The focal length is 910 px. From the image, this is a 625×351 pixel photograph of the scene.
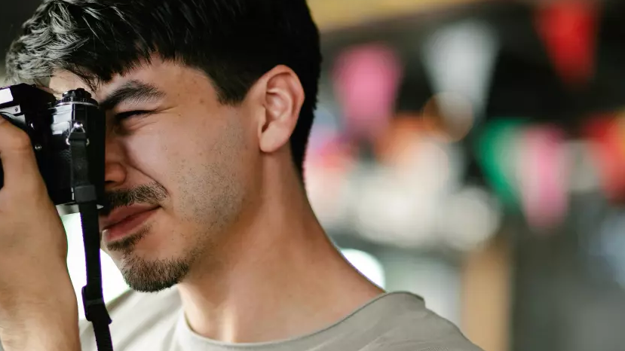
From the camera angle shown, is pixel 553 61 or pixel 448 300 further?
pixel 448 300

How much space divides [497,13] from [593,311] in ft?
17.5

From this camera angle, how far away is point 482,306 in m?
8.00

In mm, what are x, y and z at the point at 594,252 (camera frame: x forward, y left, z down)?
(8554, -2607, 714)

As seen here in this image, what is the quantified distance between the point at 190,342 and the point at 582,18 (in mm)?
2895

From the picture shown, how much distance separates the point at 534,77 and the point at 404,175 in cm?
162

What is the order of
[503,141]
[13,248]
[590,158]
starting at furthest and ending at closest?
1. [590,158]
2. [503,141]
3. [13,248]

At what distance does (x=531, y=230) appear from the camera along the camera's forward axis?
852 centimetres

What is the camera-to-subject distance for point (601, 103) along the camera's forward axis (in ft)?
20.8

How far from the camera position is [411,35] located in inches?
176

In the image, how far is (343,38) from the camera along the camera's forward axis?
4416 millimetres

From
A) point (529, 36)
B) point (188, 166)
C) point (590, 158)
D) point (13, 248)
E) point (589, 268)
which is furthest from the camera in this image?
point (589, 268)

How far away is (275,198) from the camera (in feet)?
3.57

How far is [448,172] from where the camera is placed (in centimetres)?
687

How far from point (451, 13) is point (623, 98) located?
8.85ft

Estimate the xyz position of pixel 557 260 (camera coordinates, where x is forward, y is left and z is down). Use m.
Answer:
(8.84, -2.35, 0.82)

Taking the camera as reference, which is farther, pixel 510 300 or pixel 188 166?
pixel 510 300

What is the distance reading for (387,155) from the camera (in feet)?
22.0

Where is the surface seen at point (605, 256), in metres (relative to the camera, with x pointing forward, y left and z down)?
(8.47, -2.68, 0.74)

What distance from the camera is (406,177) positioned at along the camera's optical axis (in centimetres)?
718

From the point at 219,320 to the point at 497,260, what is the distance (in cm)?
725

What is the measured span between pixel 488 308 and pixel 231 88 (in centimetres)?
723

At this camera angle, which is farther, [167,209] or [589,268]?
[589,268]
